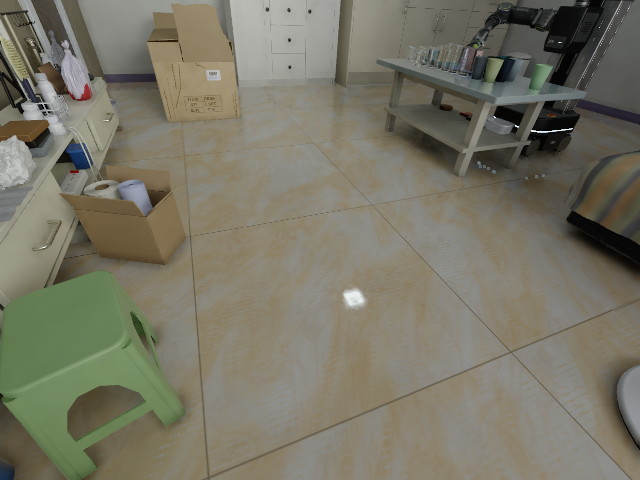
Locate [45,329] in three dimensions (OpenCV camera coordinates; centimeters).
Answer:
(-46.9, 15.3, 50.8)

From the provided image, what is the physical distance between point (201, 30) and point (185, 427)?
213.5 cm

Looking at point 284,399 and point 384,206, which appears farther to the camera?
point 384,206

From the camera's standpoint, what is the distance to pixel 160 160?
1666mm

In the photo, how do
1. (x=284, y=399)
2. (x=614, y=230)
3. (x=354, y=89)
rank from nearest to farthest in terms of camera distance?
(x=284, y=399)
(x=614, y=230)
(x=354, y=89)

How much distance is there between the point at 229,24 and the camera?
2899 millimetres

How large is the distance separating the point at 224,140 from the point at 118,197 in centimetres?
110.9

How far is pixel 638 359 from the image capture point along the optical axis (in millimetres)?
825

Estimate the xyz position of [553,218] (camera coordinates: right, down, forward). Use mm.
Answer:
(1083, -100, 1379)

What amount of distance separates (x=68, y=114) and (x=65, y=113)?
3.6 cm

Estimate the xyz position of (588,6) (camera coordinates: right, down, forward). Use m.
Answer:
(1.525, -1.327, 1.690)

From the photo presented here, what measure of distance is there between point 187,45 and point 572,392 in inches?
97.57

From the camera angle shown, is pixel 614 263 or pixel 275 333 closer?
pixel 275 333

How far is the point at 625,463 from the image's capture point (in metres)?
0.630

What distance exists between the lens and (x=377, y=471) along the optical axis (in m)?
0.600

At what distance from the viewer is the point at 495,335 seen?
865mm

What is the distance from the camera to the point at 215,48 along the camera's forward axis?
196.5cm

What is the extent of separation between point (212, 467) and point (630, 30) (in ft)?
14.068

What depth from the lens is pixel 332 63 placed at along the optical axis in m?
3.270

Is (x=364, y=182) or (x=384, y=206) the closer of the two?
(x=384, y=206)

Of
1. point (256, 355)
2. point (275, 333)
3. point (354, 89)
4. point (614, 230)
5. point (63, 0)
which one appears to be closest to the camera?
point (256, 355)

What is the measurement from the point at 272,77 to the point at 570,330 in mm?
3250

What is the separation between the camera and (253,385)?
0.722 meters
